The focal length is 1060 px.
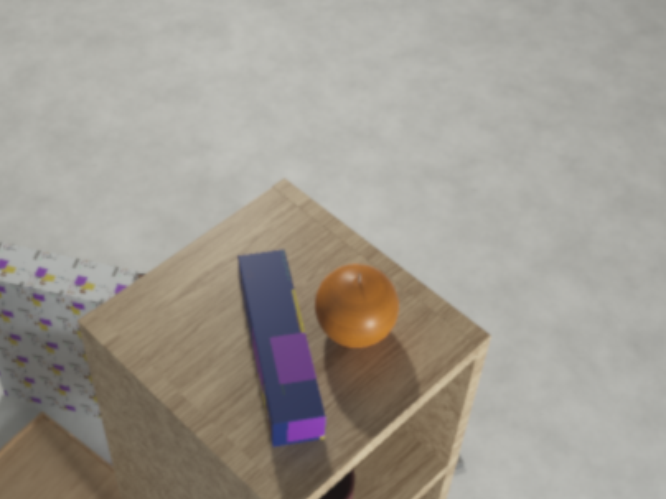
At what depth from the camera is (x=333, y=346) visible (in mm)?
971

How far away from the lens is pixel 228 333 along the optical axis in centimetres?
97.5

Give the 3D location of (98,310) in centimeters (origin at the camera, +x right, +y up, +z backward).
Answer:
(-22.1, -5.7, -98.5)

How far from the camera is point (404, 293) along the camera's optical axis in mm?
1014

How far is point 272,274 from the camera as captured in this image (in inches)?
38.33

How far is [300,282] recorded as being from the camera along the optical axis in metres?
1.017

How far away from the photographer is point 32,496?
1.366 metres

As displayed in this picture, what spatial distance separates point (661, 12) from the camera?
2.085 meters

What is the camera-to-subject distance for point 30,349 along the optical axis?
1.352 meters

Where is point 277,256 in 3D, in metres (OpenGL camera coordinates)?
(-0.052, -0.006, -0.988)

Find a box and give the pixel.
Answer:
(281,349)
